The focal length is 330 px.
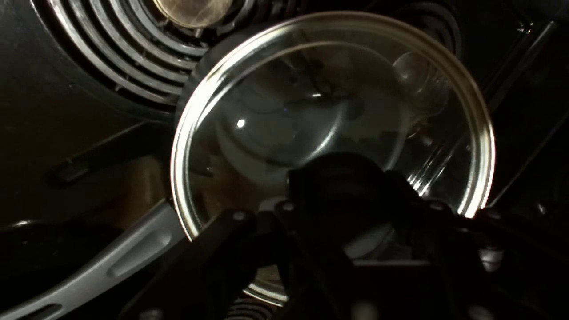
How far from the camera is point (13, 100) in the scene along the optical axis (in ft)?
0.788

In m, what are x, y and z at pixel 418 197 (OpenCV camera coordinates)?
(0.056, 0.016, 0.138)

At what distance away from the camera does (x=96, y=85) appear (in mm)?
254

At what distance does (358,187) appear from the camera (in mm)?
154

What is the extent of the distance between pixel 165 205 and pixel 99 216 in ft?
0.371

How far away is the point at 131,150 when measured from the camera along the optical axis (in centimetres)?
29.5

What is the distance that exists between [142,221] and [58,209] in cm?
11.3

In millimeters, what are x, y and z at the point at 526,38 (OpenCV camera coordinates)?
(299, -152, 407)

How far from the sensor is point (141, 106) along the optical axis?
27.4cm

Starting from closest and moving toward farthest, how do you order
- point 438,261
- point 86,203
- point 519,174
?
point 438,261 < point 86,203 < point 519,174

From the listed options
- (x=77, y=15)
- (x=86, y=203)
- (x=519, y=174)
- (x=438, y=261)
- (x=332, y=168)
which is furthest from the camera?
(x=519, y=174)

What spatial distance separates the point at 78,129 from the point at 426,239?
275mm

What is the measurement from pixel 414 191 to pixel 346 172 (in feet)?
0.107

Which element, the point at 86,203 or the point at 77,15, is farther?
the point at 86,203

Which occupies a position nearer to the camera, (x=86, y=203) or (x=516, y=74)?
(x=86, y=203)

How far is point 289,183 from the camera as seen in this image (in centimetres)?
15.3

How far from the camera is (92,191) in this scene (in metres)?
0.301

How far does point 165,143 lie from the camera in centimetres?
30.5

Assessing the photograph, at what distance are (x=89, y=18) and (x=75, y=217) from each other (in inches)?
7.22

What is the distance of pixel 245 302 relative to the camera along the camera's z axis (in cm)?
45.3

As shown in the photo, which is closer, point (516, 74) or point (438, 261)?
point (438, 261)

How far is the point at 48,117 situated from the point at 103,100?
1.64 inches

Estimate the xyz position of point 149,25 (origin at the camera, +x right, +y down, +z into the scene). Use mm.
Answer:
(-103, -102, 245)
